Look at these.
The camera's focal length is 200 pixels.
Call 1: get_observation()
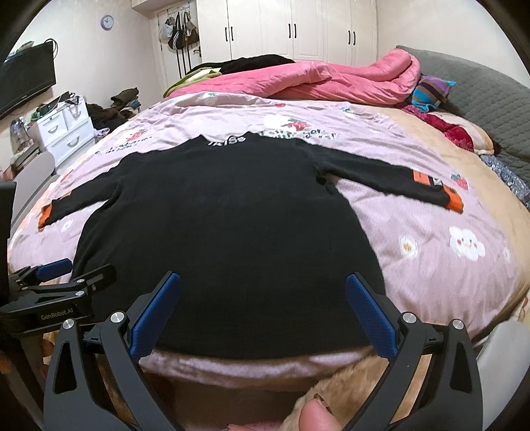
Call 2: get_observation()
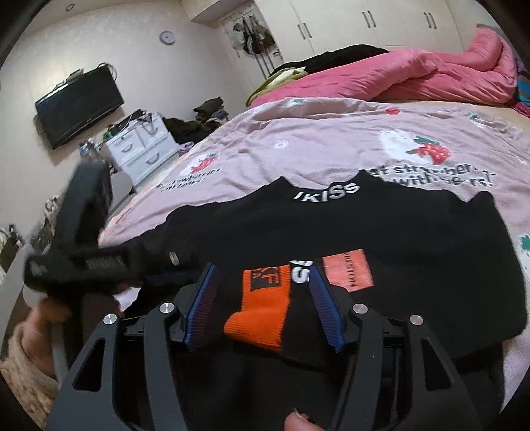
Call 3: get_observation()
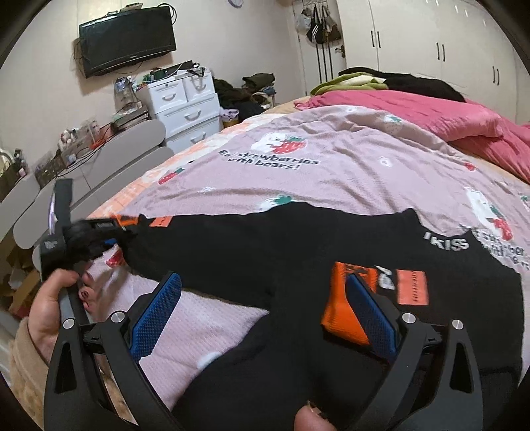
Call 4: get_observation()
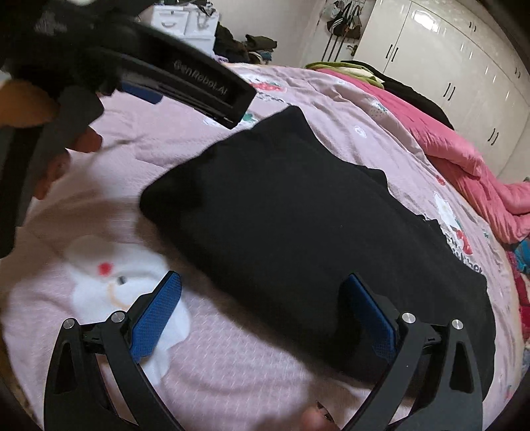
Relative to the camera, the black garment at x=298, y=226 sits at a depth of 13.4 cm.
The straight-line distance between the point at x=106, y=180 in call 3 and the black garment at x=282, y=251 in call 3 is 120.3 cm.
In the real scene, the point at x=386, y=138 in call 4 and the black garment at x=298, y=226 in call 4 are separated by 44.7 cm, point to point.
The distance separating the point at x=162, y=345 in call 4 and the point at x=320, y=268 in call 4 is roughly 10.3 cm.
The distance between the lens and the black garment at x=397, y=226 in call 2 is 17.9 cm.
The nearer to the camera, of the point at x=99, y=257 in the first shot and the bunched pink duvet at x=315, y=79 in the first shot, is the point at x=99, y=257 in the first shot.
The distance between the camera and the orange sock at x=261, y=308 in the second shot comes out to 16.5 cm.
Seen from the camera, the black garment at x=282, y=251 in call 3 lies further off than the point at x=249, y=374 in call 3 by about 10.7 cm.
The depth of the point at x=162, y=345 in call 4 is 8.1 cm.
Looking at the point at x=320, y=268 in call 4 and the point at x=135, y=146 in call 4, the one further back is the point at x=135, y=146 in call 4.
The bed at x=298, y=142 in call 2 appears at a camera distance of 44.9 cm.
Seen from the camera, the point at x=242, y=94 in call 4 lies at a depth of 7.9 cm.
